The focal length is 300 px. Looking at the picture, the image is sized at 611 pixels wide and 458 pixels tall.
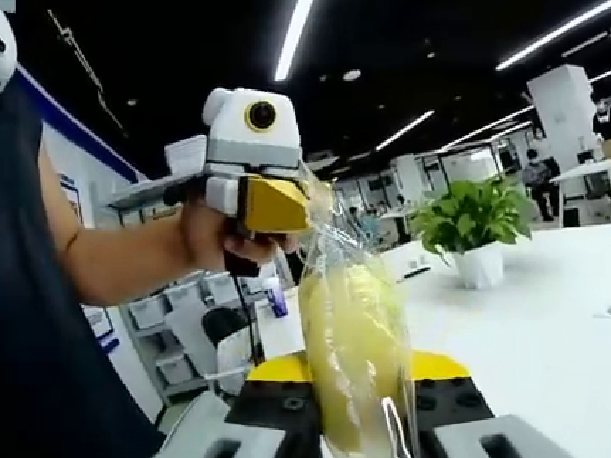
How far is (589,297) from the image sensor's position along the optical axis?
16.63 inches

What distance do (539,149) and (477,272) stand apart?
517.8 cm

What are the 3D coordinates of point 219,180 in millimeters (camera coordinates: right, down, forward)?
(-55, -29, 181)

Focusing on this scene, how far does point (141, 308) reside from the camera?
2.213 meters

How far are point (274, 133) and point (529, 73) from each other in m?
5.678

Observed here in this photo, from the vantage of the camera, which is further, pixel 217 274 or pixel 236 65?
pixel 236 65

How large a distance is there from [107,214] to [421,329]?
2.866 m

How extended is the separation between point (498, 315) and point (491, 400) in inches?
12.30

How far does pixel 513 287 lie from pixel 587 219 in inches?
140.72

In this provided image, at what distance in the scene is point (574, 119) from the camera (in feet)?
10.077

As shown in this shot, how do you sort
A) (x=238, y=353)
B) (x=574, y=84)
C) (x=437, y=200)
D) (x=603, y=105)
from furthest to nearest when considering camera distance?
(x=574, y=84), (x=603, y=105), (x=238, y=353), (x=437, y=200)

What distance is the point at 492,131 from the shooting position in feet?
15.873

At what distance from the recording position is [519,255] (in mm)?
890

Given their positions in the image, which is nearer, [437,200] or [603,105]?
[437,200]

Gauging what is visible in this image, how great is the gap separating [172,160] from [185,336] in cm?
165.2

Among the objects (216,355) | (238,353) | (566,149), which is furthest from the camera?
(566,149)

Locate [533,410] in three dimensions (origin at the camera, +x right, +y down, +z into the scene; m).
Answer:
(0.293, 0.256, 0.260)

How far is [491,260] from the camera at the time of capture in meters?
0.721

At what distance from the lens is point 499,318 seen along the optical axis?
1.844ft

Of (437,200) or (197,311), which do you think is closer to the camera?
(437,200)

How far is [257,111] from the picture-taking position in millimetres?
226

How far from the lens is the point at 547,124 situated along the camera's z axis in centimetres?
365.1

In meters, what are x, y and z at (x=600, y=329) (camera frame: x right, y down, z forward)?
(0.511, 0.193, 0.312)
